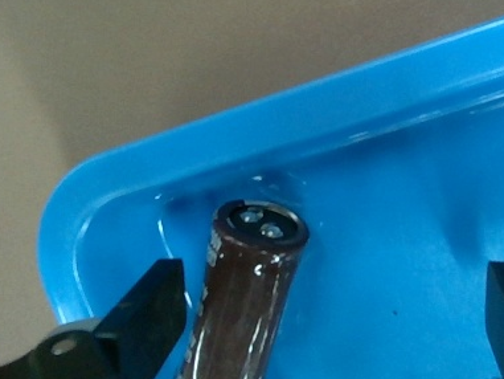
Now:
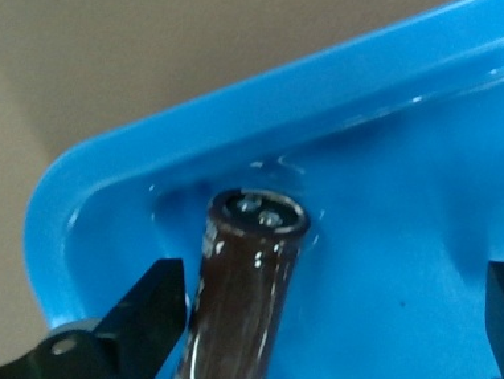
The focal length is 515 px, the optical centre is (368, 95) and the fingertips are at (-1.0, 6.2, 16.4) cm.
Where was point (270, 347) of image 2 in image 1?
[269, 351]
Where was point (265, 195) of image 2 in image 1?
[267, 207]
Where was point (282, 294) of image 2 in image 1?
[281, 302]
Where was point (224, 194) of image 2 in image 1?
[228, 205]
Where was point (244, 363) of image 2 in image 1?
[243, 367]
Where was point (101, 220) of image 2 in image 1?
[111, 226]
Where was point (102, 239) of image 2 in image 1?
[112, 242]
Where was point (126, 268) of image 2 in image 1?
[131, 269]
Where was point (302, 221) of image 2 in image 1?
[301, 234]
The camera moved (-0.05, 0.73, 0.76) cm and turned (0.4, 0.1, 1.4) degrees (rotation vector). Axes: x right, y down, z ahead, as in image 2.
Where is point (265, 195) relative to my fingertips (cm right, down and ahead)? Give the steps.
Same point in image 1: (267, 207)
Lens distortion: small
Without the rotation = (267, 207) rotated by (-0.4, -0.1, -1.4) degrees = (269, 213)
Parallax in y = 213 - 195 = 18 px
Pixels from centre = 213 - 95 = 118 px
Depth = (focal length × move down - pixels from centre × move ahead) / parallax = (515 × 0.73 - 118 × 0.76) / 18 = (375.95 - 89.68) / 18 = 286.27 / 18 = 15.9 cm
Right of the camera = (x - centre x) × depth / focal length = (265 - 368) × 15.9 / 515 = -3.2 cm
Down from the camera = (y - centre y) × depth / focal length = (195 - 95) × 15.9 / 515 = 3.1 cm
Offset = (right, down, depth) - fingertips = (-3.2, 3.1, 15.9) - (-1.0, 6.2, 16.4) = (-2.2, -3.1, -0.5) cm
Between the fingers? no
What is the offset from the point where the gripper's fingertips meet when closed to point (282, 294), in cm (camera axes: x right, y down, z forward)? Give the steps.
Same point in image 1: (281, 302)
Lens distortion: small
Without the rotation = (281, 302) rotated by (-0.4, -0.1, -1.4) degrees = (285, 308)
Parallax in y = 308 - 294 = 14 px
Pixels from centre = 308 - 95 = 213 px
Depth = (focal length × move down - pixels from centre × move ahead) / parallax = (515 × 0.73 - 213 × 0.76) / 14 = (375.95 - 161.88) / 14 = 214.07 / 14 = 15.3 cm
Right of the camera = (x - centre x) × depth / focal length = (282 - 368) × 15.3 / 515 = -2.6 cm
Down from the camera = (y - centre y) × depth / focal length = (294 - 95) × 15.3 / 515 = 5.9 cm
Offset = (right, down, depth) - fingertips = (-2.6, 5.9, 15.3) - (-1.0, 6.2, 16.4) = (-1.6, -0.3, -1.1) cm
Between the fingers? yes
